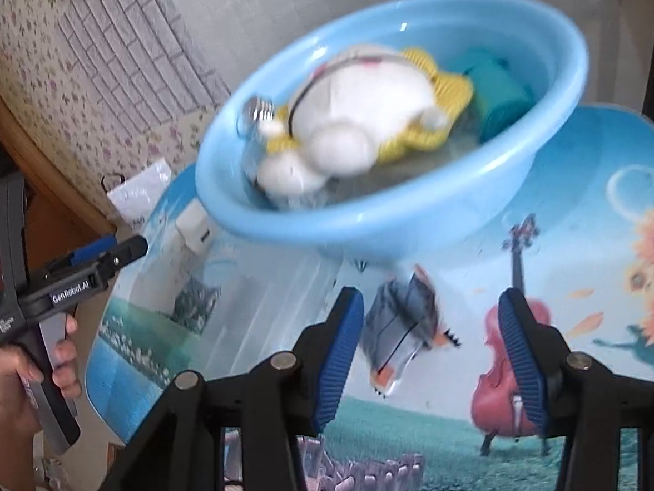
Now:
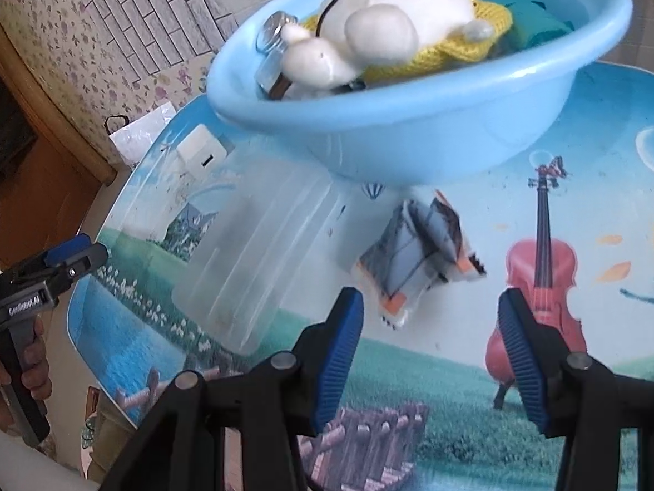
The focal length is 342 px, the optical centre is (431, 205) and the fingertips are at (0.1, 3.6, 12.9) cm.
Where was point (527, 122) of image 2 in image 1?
[493, 197]
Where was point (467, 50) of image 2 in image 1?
[428, 139]
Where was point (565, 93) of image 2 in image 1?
[529, 165]
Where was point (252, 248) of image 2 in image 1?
[257, 325]
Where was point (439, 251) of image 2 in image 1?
[420, 325]
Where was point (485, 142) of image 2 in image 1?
[454, 222]
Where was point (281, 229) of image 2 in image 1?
[282, 308]
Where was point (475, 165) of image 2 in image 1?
[450, 237]
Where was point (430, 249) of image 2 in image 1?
[412, 323]
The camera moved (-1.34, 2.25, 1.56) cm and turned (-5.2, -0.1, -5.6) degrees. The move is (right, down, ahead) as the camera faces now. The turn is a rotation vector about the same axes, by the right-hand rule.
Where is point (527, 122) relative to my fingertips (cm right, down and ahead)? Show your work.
Same point in image 1: (493, 197)
Lens distortion: too large to triangulate
Depth ≈ 15.5 cm
Right of the camera ≈ 4.6 cm
Down from the camera ≈ -4.0 cm
Offset = (right, down, depth) - fingertips = (4.6, -4.0, 15.5) - (0.1, 3.6, 12.9) = (4.5, -7.6, 2.6) cm
Would closing now pinch that exact spot? no
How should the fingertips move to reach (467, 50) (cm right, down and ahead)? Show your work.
Same point in image 1: (428, 139)
Lens distortion: too large to triangulate
Depth ≈ 13.6 cm
Right of the camera ≈ 1.6 cm
Down from the camera ≈ -6.7 cm
Offset = (right, down, depth) - fingertips = (1.6, -6.7, 13.6) - (0.1, 3.6, 12.9) = (1.5, -10.3, 0.7) cm
Would closing now pinch that exact spot? no
